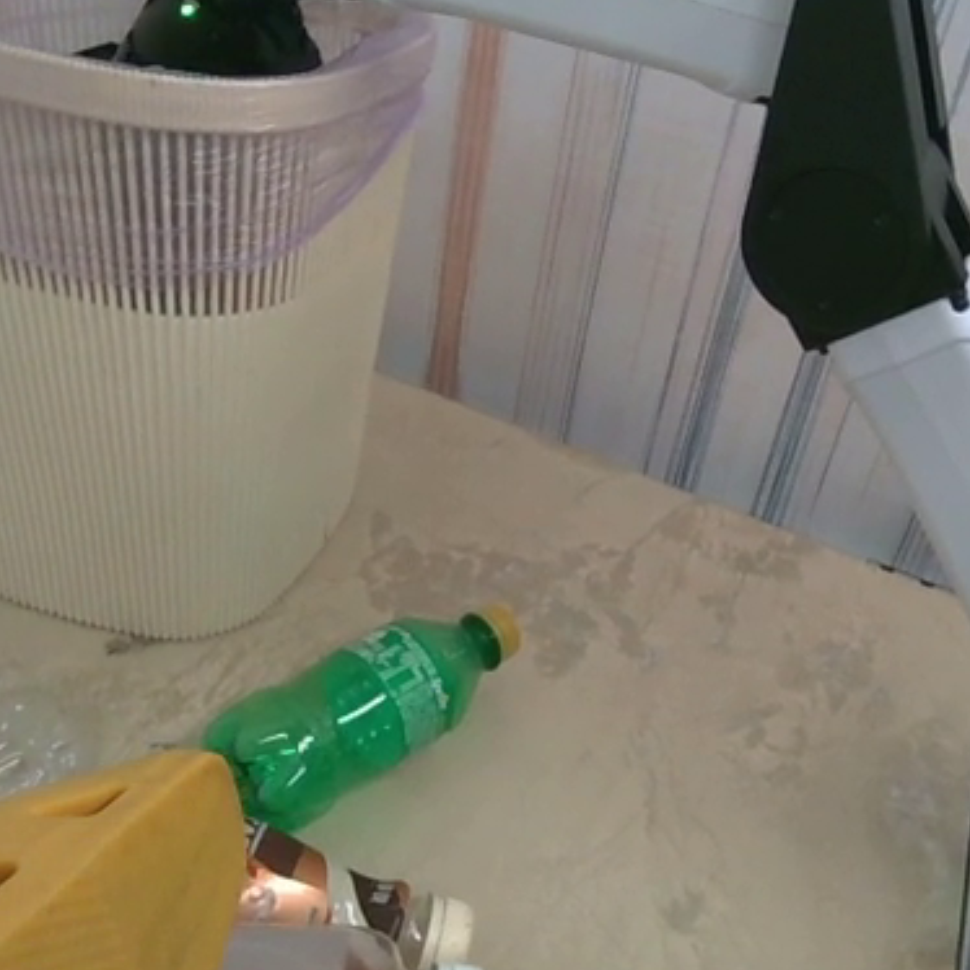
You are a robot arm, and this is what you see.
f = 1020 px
From the jaws, how far left or right is the bottle seen at (x=322, y=732)? Left by 135 mm.
Which way is the beige bin seen at (x=123, y=268) from the fingertips, left or right, and how far? Left by 204 mm.
Going 200 mm along the direction the fingers point: short of the bottle seen at (x=322, y=732) still? Yes or no? Yes.
